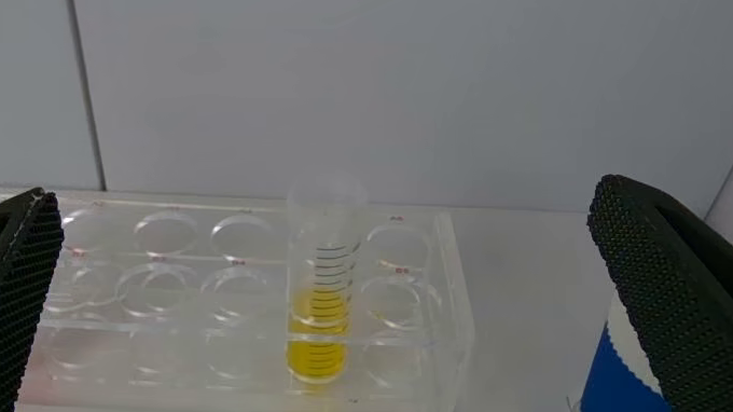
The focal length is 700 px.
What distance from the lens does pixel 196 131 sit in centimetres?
42.6

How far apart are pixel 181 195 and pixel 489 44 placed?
0.697 ft

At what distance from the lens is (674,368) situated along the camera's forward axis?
0.347 feet

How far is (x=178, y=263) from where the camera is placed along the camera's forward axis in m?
0.319

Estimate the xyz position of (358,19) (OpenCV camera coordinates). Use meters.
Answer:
(-0.006, -0.101, 0.389)

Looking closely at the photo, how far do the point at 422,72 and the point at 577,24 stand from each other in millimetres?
85

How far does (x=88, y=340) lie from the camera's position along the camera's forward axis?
13.13 inches

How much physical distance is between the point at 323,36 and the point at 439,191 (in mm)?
132

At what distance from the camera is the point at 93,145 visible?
1.408 feet

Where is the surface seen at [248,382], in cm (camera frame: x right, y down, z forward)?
(-5.7, 8.5, 33.1)

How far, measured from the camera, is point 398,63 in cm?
40.7

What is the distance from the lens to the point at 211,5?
1.237ft

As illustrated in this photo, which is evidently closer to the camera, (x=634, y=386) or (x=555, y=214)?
(x=634, y=386)

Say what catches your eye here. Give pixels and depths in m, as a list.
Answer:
- yellow tube (319, 326): 0.288 m

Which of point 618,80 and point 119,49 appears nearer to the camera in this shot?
point 119,49

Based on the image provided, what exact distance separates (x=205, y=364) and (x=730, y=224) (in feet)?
1.110

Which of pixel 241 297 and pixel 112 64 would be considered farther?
pixel 112 64

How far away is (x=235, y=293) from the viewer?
1.116 ft
